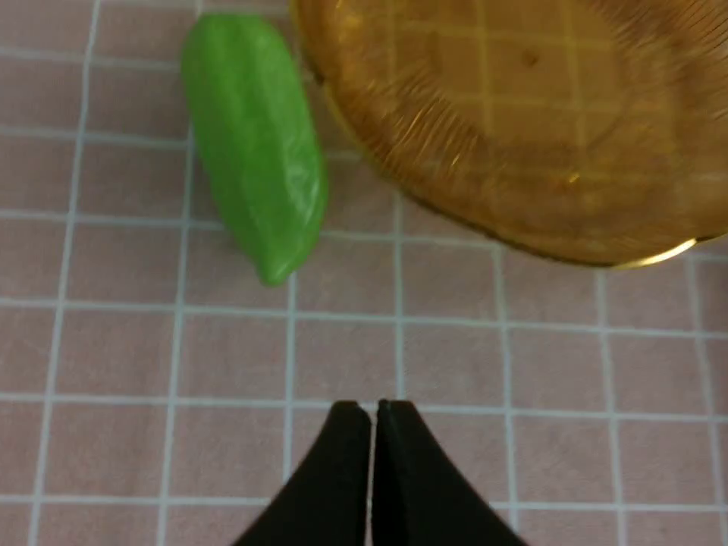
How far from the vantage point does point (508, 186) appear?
0.33 metres

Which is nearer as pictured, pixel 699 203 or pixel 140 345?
pixel 140 345

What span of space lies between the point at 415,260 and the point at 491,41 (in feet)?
0.43

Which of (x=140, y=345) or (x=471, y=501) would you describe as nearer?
(x=471, y=501)

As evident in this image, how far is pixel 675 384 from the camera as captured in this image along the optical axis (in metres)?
0.31

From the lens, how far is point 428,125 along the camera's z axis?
333 millimetres

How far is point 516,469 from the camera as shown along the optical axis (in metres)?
0.29

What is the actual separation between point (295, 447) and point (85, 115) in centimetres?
17.5

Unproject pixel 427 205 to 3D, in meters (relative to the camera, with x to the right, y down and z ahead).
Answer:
(0.026, -0.028, 0.284)

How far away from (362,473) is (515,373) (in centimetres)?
22.2

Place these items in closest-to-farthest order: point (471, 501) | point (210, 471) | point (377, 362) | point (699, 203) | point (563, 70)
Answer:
point (471, 501) < point (210, 471) < point (377, 362) < point (699, 203) < point (563, 70)

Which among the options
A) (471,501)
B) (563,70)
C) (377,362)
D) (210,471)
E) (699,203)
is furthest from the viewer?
(563,70)

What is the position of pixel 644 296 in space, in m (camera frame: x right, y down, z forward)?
(0.132, 0.011, 0.324)

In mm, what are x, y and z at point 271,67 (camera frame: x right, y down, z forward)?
(-37, -84, 279)

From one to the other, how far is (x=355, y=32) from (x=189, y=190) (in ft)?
0.38

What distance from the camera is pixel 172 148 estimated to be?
310mm

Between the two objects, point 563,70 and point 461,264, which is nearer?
point 461,264

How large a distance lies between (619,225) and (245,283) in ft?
0.58

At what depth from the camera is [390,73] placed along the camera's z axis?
34.0 cm

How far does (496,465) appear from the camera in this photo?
0.29 m

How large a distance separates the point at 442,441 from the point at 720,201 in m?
0.17

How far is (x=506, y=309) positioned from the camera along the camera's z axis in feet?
1.02

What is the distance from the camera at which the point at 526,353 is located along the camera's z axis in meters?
0.30
